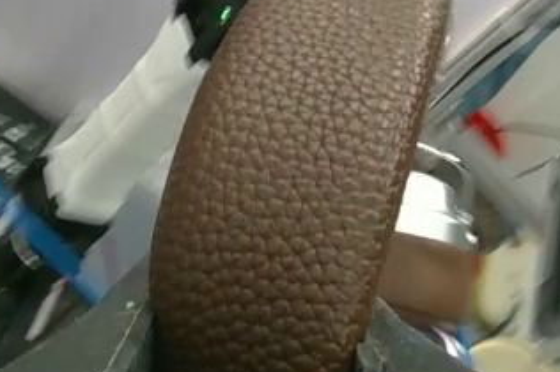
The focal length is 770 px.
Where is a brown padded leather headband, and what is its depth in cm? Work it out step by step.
Position in the image: (307, 116)
Endpoints: (155, 237), (377, 286)
Size in the image = √((377 − 155)² + (286 − 237)²) = 227 px
True size ≈ 3.1 cm
Distance from the camera = focal length × true size ÷ size in the image = 770 × 3.1 ÷ 227 = 10.5 cm
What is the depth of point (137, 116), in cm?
59.5
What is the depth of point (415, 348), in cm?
9.7
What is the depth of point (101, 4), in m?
0.881
